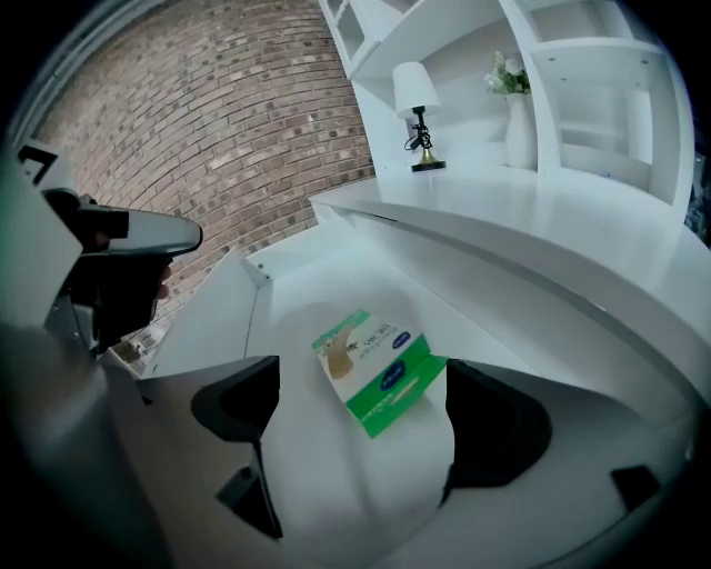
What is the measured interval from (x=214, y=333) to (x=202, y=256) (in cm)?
83.9

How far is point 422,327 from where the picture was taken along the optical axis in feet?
0.626

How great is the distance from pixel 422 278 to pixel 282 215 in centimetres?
80.2

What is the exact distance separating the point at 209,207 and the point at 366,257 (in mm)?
841

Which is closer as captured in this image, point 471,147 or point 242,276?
point 242,276

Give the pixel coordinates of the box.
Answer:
(378, 369)

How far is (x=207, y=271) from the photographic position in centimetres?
74.7

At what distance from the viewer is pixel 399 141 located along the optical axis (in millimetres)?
696

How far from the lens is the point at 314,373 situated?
17.5 centimetres

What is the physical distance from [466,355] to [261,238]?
37.11 inches

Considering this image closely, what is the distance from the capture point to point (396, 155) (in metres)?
0.721

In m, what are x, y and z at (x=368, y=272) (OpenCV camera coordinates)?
(0.021, -0.011, 0.316)

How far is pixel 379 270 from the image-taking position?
31.2cm

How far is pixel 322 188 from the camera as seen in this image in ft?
2.653

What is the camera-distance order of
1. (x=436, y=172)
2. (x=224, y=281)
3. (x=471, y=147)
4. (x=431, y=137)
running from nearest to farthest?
(x=224, y=281) → (x=436, y=172) → (x=471, y=147) → (x=431, y=137)

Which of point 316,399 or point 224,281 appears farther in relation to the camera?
point 224,281

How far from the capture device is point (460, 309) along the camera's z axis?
0.188 meters

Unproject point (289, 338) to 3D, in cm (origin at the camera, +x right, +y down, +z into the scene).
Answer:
(-10.0, 8.8, 23.0)
